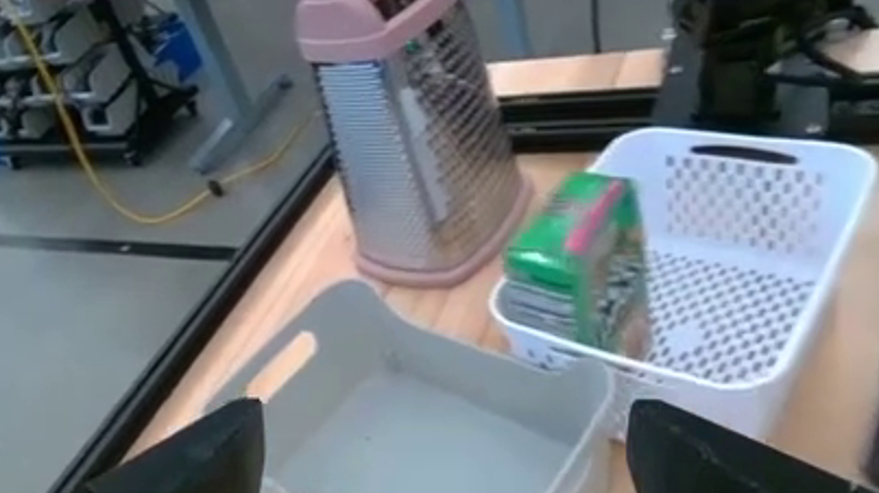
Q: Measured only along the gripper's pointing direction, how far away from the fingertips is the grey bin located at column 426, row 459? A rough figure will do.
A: 0.27 meters
